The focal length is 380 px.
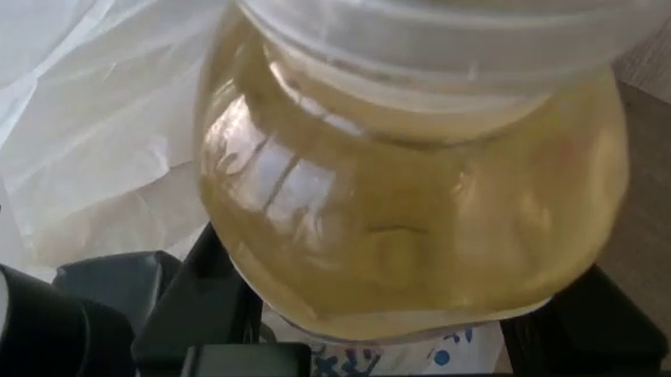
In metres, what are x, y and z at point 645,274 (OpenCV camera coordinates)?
(0.134, 0.037, 0.164)

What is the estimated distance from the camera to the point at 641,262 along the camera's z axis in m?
0.167

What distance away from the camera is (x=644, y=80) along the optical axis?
0.203 metres

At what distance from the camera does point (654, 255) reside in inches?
6.62

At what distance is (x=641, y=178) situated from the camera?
0.191 metres

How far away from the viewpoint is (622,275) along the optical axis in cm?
16.6

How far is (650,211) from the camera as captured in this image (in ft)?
0.591

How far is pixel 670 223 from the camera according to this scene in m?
0.175

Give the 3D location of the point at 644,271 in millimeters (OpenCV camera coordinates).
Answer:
(134, 36, 165)

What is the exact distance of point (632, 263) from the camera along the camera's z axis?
168 millimetres

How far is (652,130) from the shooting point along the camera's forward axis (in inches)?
7.98
